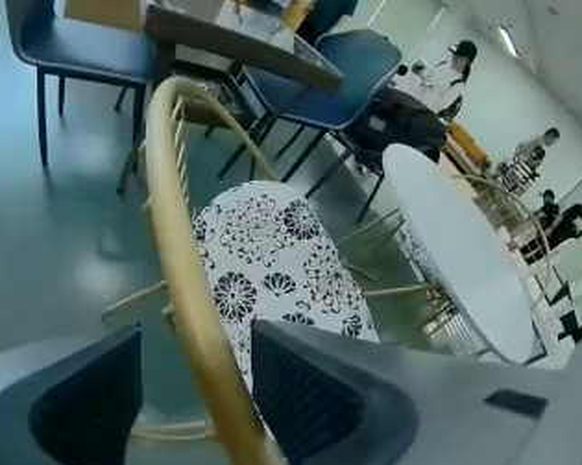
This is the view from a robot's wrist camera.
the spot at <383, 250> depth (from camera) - 69 inches
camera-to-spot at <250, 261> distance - 18 inches
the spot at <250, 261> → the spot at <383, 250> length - 56 inches
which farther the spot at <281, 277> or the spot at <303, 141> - the spot at <303, 141>
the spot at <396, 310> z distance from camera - 61 inches
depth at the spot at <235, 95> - 42 inches
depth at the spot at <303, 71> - 29 inches
